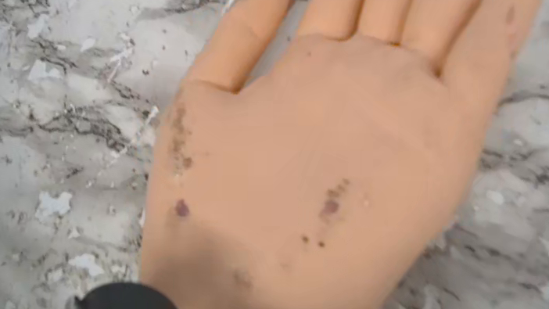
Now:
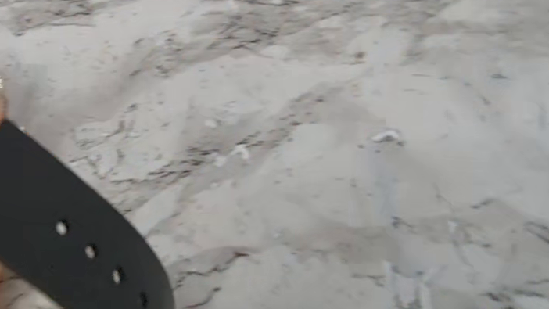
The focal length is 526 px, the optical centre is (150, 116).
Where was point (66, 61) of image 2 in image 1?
out of view
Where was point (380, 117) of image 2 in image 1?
out of view
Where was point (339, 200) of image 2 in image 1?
out of view
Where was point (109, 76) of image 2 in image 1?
out of view
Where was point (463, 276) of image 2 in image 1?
out of view
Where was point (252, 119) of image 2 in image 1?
out of view
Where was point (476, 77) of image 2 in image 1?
out of view
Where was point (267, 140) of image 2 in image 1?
out of view
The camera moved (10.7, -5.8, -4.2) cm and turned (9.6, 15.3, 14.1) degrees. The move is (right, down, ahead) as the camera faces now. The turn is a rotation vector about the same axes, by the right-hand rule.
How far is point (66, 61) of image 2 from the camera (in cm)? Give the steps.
In image 1: out of view, so can't triangulate
Estimated depth ≈ 28.4 cm
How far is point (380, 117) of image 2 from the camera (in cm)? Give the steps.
In image 1: out of view, so can't triangulate
Estimated depth ≈ 23.1 cm
